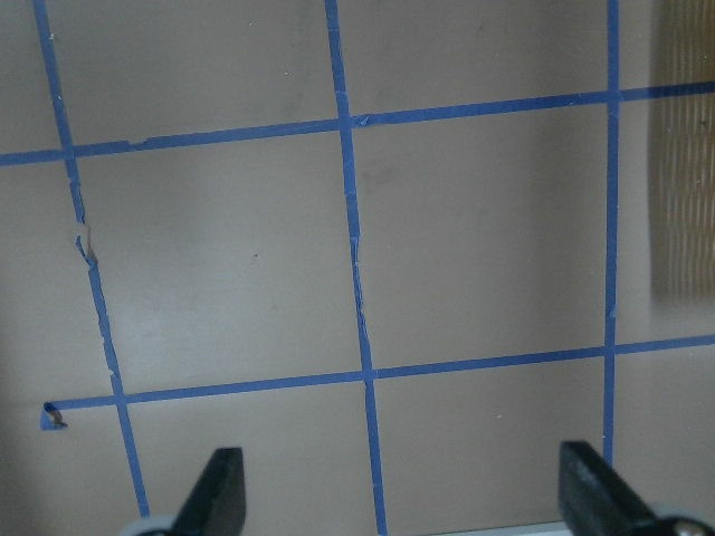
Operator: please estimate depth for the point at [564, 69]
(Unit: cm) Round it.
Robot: Roughly 44 cm.
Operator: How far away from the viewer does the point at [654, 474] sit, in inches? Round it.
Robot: Roughly 21 in.
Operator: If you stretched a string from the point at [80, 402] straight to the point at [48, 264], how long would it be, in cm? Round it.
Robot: Roughly 14 cm.
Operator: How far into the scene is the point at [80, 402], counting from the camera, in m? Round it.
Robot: Roughly 0.50 m.
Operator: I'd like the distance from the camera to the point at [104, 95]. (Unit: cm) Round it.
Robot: Roughly 44 cm.
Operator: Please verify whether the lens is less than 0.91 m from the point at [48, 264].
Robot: Yes.
